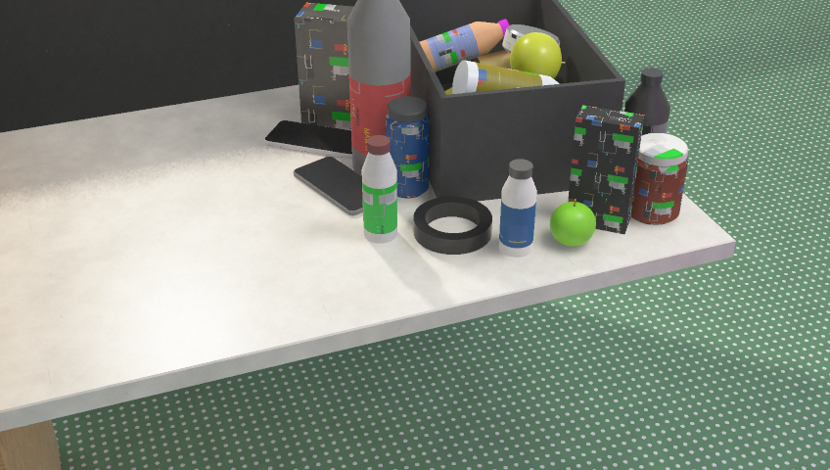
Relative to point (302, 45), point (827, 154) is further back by 1.38m.
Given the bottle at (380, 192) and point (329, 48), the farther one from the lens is point (329, 48).
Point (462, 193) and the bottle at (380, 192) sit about 0.16m from each other.
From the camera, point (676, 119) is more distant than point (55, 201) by 1.66m.
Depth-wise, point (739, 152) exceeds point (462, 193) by 1.52m.
